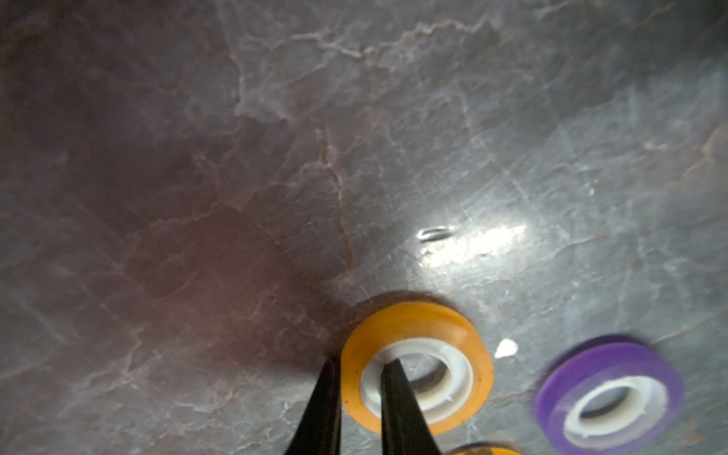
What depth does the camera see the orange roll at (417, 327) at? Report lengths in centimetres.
8
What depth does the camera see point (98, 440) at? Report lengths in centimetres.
11
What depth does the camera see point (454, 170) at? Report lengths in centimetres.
7
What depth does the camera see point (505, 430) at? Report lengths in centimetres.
11
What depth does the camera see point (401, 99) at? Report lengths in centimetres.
7
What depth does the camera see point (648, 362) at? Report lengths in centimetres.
9
